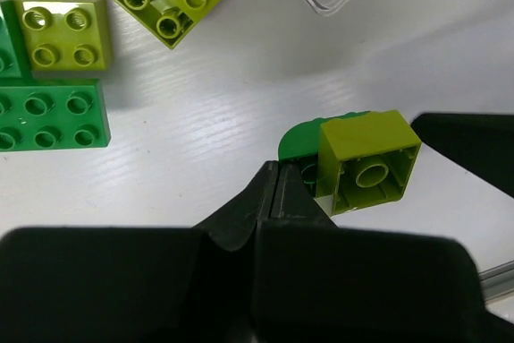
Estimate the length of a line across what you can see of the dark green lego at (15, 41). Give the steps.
Physical span ≈ 2.9 cm
Edge pixels: (15, 8), (15, 77)
Span in pixels = 77 − 8 = 69 px
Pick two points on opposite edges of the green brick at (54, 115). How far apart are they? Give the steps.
Physical span ≈ 3.0 cm
Edge pixels: (54, 81), (54, 149)
Span in pixels = 149 − 81 = 68 px
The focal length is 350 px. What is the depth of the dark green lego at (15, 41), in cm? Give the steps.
Depth = focal length × physical span / span in pixels = 350 × 2.9 / 69 = 14.7 cm
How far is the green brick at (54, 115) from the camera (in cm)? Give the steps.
Depth = focal length × physical span / span in pixels = 350 × 3.0 / 68 = 15.4 cm
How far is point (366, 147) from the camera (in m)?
0.121
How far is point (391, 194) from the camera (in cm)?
14.2
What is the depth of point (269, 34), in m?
0.195
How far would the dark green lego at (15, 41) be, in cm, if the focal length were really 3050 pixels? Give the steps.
Depth = focal length × physical span / span in pixels = 3050 × 2.9 / 69 = 128.2 cm
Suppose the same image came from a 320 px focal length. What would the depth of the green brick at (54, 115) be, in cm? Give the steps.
Depth = focal length × physical span / span in pixels = 320 × 3.0 / 68 = 14.1 cm
